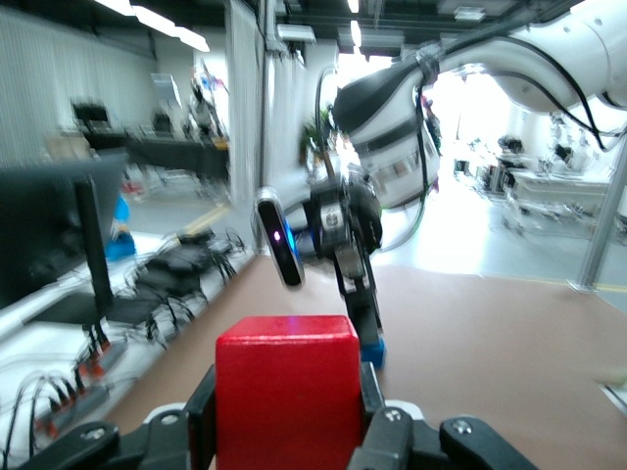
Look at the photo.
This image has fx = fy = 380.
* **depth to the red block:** 0.130 m.
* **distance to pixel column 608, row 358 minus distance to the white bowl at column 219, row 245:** No white bowl in this image.
